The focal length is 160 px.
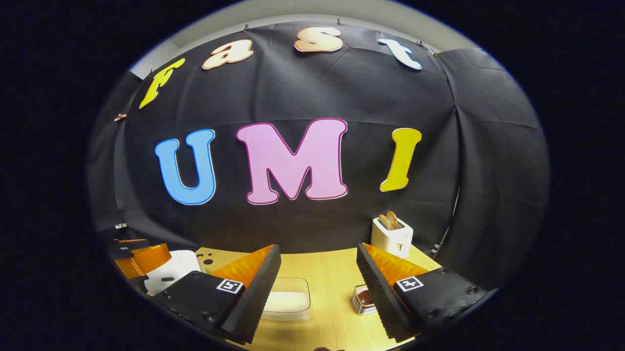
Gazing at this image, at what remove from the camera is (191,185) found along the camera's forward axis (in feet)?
1.505

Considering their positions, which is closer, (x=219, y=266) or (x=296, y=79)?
(x=296, y=79)

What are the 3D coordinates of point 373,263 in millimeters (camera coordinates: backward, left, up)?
(-98, -46, -72)

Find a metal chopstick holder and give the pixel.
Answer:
[364,299]

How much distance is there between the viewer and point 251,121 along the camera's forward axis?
43.5 centimetres

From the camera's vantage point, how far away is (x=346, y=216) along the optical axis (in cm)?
61.6

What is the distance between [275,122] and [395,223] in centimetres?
63.4

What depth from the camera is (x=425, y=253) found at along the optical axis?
2.114 ft

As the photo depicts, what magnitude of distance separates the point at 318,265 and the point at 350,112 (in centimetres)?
68.8

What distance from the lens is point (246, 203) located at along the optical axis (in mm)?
525

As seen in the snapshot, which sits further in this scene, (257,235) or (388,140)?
(257,235)

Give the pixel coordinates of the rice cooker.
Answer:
[173, 270]

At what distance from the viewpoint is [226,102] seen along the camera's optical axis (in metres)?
0.399

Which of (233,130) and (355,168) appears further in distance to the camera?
(355,168)

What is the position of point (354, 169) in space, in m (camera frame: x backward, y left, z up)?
(-0.549, -0.147, 0.044)

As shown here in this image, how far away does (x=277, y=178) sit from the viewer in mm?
499

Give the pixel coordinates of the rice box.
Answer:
(290, 299)

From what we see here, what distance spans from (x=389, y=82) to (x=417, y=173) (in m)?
0.465

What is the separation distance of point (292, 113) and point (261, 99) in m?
0.117

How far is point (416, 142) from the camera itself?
1.801 ft
